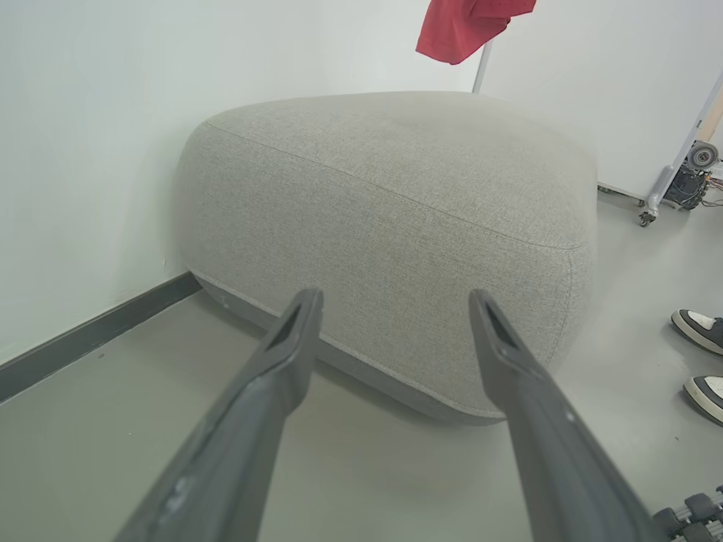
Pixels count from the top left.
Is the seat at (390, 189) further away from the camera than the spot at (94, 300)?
no
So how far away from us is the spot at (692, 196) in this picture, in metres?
Roughly 1.637 m.
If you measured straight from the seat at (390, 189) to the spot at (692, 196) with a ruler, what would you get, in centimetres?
About 203.6 cm apart.
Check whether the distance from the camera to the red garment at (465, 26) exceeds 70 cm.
no
